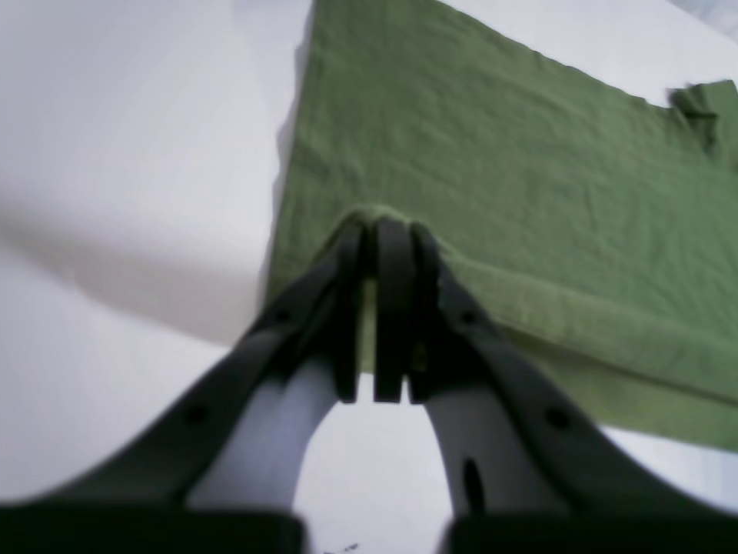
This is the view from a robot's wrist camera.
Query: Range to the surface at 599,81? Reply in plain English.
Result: It's 16.8 in away.
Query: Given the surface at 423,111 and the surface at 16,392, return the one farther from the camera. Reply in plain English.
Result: That would be the surface at 423,111.
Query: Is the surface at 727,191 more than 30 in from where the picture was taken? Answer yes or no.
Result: No
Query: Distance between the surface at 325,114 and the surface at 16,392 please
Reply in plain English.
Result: Straight line: 9.1 in.
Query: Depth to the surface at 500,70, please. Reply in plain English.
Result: The depth is 14.5 in.
